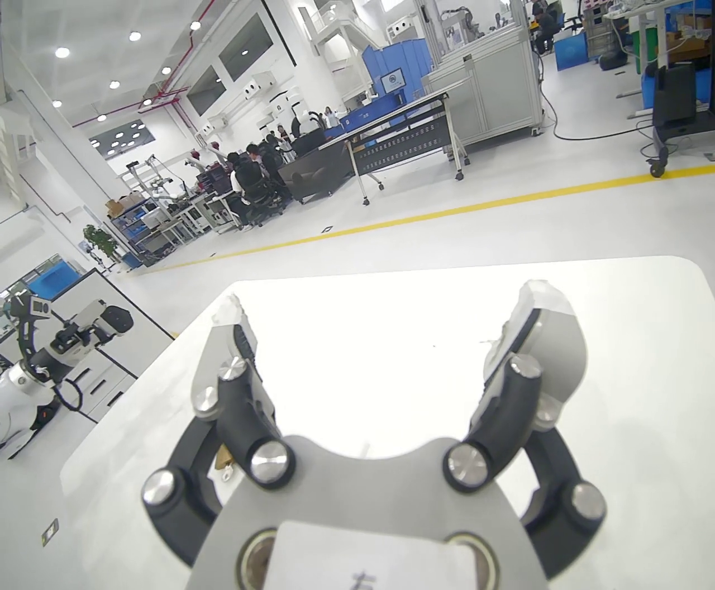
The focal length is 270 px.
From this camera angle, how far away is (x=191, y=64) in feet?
18.879

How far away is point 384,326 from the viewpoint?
0.401 m

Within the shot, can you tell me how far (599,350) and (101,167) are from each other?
730.7cm

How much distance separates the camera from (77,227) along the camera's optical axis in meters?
5.149

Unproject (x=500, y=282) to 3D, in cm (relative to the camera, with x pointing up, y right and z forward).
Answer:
(0.0, 19.4, 36.0)

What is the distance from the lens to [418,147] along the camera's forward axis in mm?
2447

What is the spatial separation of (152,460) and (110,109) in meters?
8.267

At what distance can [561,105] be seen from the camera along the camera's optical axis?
103.62 inches

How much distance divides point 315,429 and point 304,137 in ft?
15.455

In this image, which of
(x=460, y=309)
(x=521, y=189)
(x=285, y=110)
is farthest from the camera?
(x=285, y=110)

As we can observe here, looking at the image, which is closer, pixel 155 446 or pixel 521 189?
pixel 155 446

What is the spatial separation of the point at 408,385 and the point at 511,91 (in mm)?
2899

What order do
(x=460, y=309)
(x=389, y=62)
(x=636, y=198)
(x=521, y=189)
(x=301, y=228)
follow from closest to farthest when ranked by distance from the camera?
(x=460, y=309) < (x=636, y=198) < (x=521, y=189) < (x=301, y=228) < (x=389, y=62)

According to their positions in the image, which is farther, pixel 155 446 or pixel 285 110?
pixel 285 110

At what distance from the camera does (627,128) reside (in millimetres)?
1738

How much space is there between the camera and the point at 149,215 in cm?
529.5

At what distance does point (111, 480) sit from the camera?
1.358 feet

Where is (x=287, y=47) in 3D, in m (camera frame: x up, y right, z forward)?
(4.424, -1.335, 4.796)

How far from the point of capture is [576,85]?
113.76 inches

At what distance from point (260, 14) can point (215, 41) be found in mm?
1345

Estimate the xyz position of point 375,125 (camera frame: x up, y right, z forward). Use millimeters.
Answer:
(1391, 153, 2343)

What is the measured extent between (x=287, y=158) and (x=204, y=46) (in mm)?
3804

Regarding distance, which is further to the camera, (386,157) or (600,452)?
(386,157)
